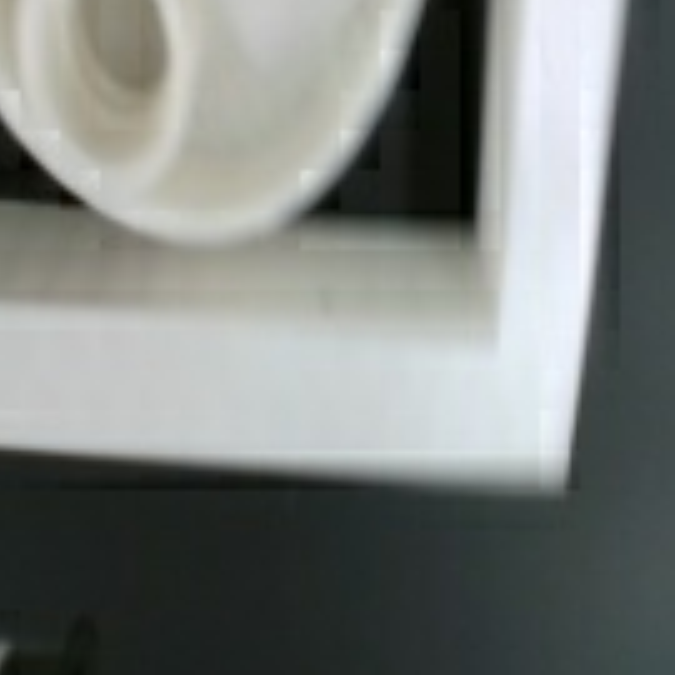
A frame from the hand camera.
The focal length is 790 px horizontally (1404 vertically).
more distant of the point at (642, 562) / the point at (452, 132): The point at (642, 562)
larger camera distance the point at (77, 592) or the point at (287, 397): The point at (77, 592)
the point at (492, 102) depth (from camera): 0.18 metres
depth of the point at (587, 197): 0.17 metres
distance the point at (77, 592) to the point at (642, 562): 0.16 metres
